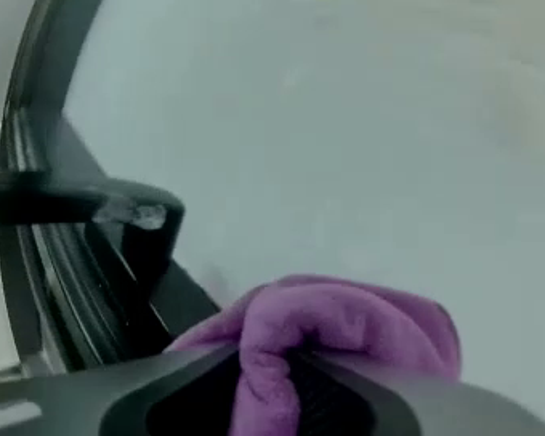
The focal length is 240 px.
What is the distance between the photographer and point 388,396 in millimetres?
53

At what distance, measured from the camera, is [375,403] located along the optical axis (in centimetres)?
5.1

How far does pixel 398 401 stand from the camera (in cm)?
5.0

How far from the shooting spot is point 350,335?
86mm

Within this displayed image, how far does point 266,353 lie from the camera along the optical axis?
3.42 inches

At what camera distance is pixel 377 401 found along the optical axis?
52mm

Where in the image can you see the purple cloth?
(337, 327)

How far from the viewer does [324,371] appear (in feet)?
0.237
